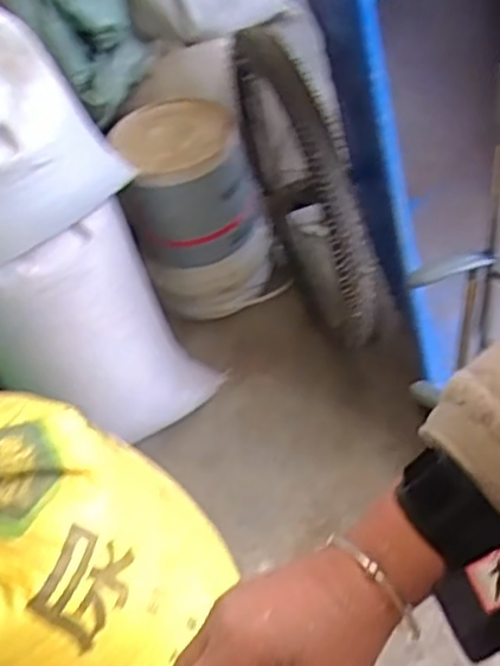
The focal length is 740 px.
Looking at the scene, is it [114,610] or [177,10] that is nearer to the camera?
[114,610]

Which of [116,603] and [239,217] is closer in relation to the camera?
[116,603]

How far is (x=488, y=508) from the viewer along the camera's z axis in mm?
344

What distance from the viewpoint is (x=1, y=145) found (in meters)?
1.063

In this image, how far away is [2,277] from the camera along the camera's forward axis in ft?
3.968

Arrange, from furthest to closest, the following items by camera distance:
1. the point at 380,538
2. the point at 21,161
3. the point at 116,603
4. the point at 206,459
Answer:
1. the point at 206,459
2. the point at 21,161
3. the point at 116,603
4. the point at 380,538

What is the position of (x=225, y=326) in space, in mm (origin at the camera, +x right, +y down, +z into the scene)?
(-55, -17, 1711)

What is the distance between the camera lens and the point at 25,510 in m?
0.829

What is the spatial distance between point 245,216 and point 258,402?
425mm

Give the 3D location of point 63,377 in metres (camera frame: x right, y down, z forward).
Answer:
(-0.338, 0.079, 1.376)

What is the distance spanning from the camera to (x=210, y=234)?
1636 mm

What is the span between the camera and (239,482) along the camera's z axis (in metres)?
1.509

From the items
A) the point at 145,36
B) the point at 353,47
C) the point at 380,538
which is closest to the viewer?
the point at 380,538

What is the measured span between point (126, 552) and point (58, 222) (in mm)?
571

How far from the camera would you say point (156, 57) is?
1.694 meters

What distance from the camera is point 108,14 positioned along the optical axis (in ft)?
5.295

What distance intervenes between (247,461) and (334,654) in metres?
1.202

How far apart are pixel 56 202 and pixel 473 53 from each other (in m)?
0.791

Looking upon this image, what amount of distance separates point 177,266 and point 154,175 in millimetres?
263

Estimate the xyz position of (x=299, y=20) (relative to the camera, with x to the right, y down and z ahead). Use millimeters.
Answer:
(113, -718, 1649)

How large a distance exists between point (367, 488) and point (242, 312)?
1.730 ft

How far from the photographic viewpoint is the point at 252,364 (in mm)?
1667

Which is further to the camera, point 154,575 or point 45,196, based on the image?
point 45,196
